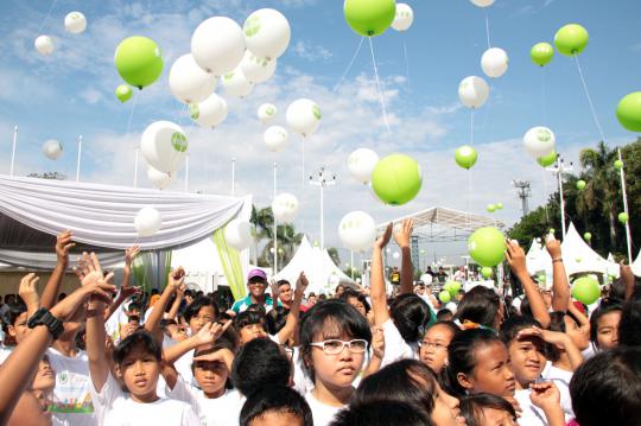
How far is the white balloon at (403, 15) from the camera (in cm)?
667.6
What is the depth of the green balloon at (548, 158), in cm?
730.7
